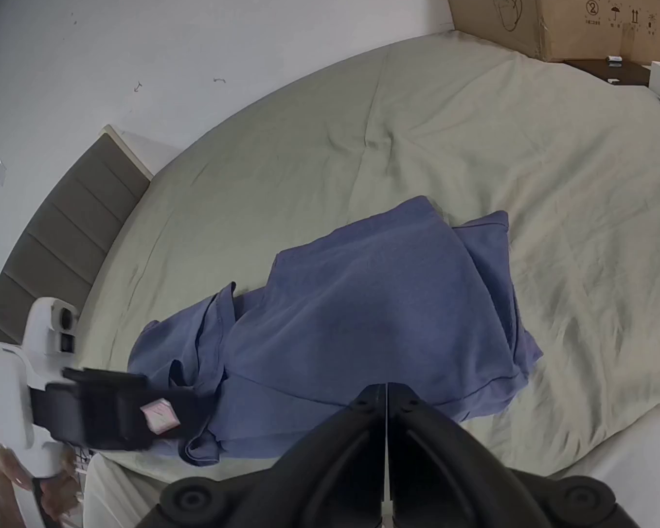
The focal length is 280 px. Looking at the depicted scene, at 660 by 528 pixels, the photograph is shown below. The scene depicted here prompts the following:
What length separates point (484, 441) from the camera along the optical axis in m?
0.126

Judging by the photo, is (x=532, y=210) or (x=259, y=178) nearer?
(x=532, y=210)

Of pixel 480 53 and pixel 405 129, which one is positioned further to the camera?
pixel 480 53

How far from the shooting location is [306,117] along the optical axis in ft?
1.811

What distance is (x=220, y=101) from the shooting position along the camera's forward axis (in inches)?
38.87

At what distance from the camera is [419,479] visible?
62 millimetres

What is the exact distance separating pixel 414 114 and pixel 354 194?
185mm

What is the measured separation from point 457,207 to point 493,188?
43mm

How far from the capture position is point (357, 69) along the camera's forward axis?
672mm

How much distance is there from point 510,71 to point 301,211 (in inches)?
18.47

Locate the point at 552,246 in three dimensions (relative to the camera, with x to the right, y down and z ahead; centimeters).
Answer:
(17.4, -1.6, 17.0)

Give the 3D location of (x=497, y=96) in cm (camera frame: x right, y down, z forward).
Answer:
(24.3, -26.5, 32.0)

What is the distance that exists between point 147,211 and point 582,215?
1.031m

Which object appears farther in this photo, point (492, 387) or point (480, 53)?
point (480, 53)

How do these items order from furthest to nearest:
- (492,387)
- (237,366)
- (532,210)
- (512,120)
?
(512,120)
(237,366)
(532,210)
(492,387)

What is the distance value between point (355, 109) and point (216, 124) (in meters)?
0.866

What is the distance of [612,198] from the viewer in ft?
0.516

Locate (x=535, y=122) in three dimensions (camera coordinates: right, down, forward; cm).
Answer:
(25.1, -18.8, 25.5)

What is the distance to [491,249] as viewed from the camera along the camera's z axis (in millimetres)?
166

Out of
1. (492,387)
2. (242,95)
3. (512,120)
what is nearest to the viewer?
(492,387)

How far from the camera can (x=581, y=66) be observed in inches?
11.77

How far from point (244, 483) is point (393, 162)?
33.1 cm

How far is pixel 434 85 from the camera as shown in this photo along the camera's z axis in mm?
414
